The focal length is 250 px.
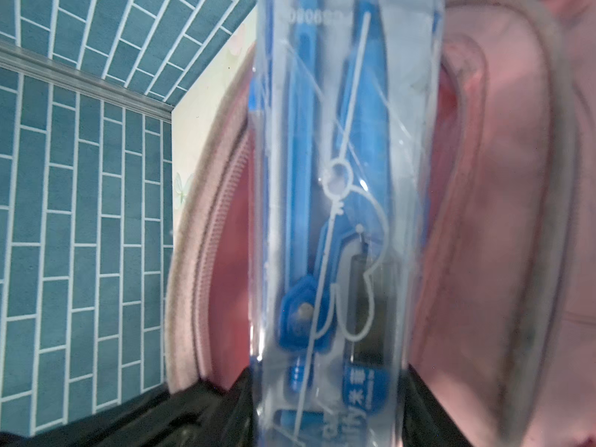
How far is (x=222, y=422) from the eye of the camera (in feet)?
0.221

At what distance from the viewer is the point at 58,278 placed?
0.552m

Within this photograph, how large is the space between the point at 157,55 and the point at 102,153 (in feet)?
0.809

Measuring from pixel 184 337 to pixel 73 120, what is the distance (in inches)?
28.79

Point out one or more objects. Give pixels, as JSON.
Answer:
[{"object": "case", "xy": [344, 193]}]

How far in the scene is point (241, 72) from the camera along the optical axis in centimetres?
9.1

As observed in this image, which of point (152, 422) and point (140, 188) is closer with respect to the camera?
point (152, 422)

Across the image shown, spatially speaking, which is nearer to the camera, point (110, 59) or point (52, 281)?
point (52, 281)

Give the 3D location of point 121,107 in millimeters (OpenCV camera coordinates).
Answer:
(-431, -267, 685)

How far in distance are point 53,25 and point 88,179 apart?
0.262m

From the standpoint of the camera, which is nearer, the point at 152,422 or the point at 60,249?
the point at 152,422

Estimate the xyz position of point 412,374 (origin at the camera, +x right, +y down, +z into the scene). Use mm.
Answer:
(39, 48, 79)

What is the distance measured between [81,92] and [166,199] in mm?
267

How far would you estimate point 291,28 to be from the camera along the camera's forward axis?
71 millimetres

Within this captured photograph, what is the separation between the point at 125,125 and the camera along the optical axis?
2.240ft

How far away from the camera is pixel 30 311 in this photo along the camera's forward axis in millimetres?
519

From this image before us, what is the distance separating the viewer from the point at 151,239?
0.676 metres

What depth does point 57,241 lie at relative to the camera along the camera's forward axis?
0.562 m
